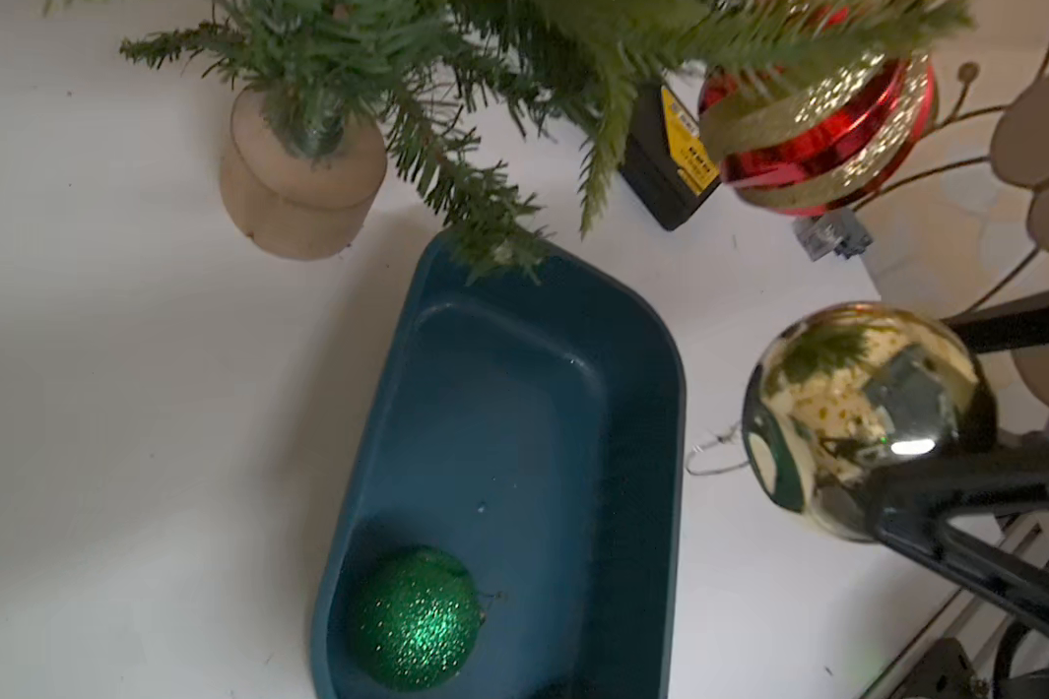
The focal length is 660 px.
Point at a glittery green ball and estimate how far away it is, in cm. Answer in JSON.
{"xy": [416, 616], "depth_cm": 27.2}
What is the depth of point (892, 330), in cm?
16.9
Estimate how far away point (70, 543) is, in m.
0.265
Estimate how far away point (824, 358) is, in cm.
17.1
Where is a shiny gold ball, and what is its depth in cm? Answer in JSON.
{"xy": [869, 391], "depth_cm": 16.3}
